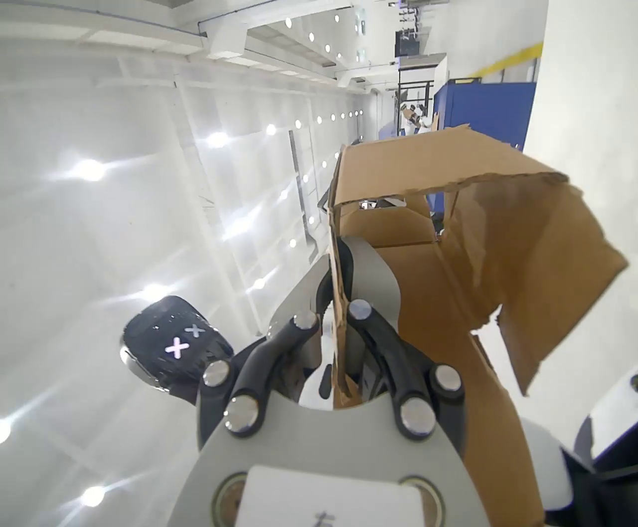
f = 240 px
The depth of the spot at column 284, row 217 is 576.2 centimeters.
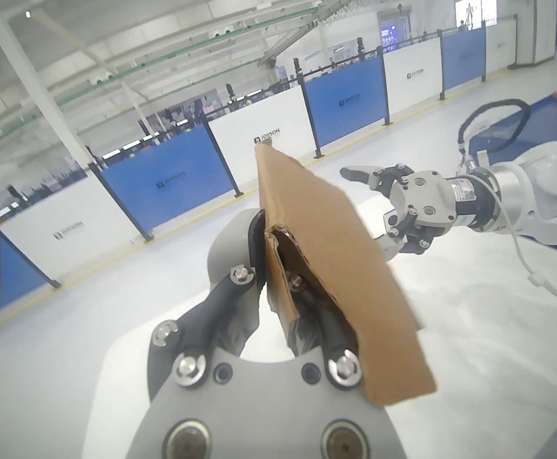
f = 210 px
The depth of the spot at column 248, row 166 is 317.8 centimeters.
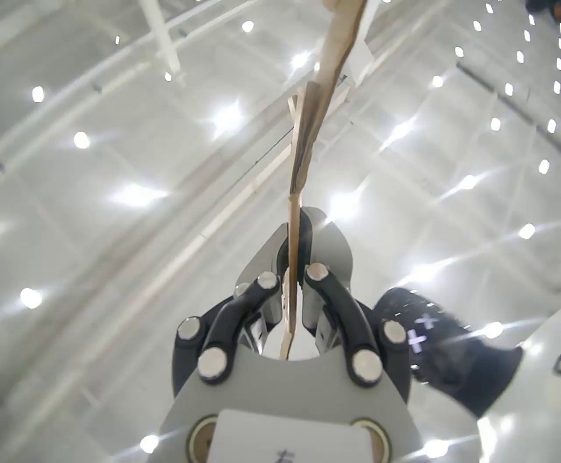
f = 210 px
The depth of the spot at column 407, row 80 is 442.3 centimeters.
